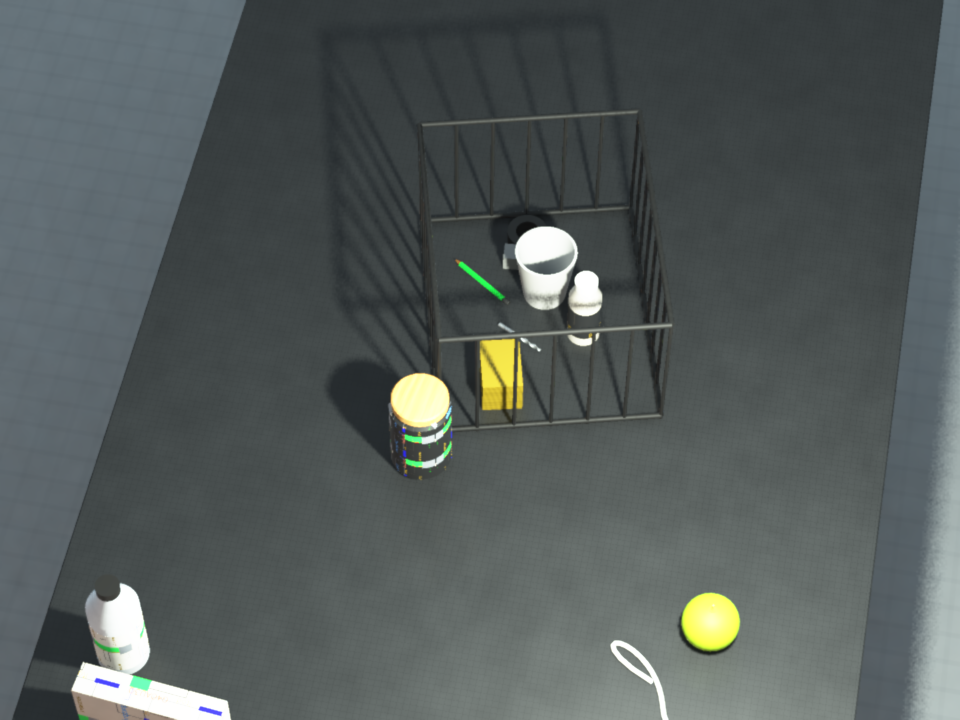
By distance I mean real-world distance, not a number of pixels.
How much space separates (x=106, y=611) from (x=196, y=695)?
0.146 meters

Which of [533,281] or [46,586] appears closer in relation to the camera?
[533,281]

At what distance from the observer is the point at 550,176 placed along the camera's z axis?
3561mm

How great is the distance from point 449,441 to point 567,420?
173 millimetres

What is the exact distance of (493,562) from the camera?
3.218 m

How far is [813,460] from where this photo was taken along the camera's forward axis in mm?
3304

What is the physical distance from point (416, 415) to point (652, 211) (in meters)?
0.406

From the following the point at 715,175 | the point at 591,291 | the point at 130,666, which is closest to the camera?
the point at 130,666

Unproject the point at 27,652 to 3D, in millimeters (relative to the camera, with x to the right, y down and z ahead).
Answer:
(-692, 447, 3881)

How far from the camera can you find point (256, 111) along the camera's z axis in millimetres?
3623

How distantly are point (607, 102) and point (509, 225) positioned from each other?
0.275 m

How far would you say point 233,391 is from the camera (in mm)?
3359

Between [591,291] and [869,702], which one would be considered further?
[869,702]

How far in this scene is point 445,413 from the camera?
10.461 ft

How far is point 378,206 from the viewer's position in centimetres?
353.0

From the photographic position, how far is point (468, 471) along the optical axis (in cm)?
329.2

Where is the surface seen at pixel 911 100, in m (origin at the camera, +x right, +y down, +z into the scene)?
(0.619, -0.372, 3.641)
